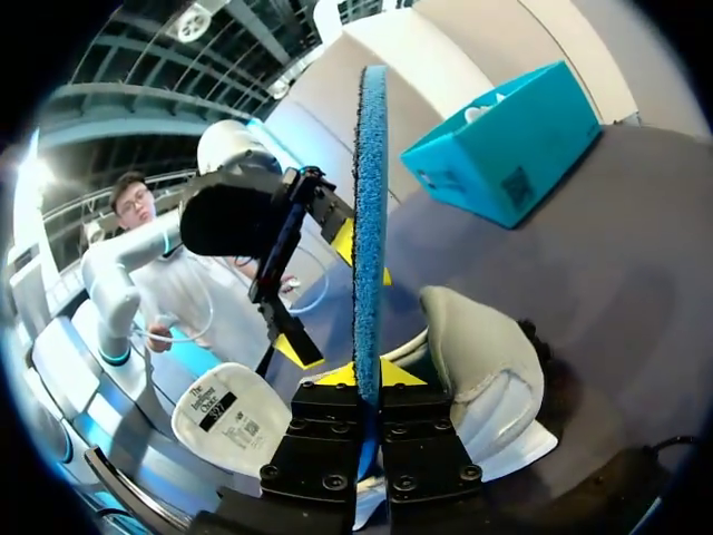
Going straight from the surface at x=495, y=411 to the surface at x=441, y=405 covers 1.0 inches.
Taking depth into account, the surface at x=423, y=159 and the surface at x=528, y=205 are 7.9 inches apart.
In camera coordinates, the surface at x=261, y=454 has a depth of 4.3 inches.
